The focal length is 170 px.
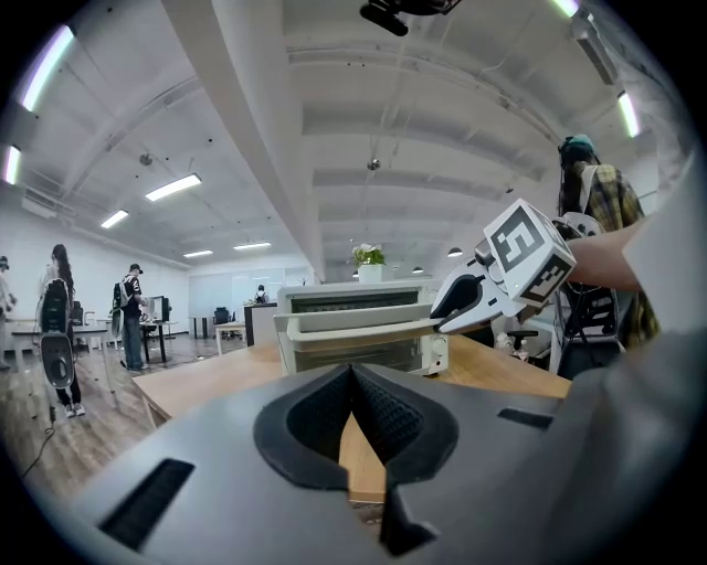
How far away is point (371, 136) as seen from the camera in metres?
2.118

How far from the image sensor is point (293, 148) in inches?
65.96

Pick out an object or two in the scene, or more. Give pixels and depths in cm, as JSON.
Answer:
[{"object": "oven", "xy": [354, 301], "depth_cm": 38.8}]

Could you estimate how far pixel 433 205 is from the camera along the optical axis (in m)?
4.286

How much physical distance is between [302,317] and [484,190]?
5.561 meters

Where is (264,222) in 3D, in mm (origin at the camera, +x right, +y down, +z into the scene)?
(-2615, -1927, 4682)

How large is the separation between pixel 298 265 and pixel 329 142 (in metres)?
3.912

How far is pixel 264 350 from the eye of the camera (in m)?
0.806

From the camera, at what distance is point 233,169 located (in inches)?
96.12

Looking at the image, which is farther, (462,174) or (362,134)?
(462,174)

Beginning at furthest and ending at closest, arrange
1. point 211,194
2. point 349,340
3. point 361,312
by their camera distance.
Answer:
point 211,194
point 361,312
point 349,340

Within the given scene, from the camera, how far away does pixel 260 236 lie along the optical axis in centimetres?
510.6

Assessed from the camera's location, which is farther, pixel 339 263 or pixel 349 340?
pixel 339 263

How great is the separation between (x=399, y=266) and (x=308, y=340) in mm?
6637

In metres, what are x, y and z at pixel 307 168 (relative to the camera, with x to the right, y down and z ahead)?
(-0.781, -2.202, 2.739)

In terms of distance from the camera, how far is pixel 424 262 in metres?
6.368

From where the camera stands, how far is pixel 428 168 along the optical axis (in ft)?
9.554

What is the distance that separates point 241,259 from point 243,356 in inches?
219.54
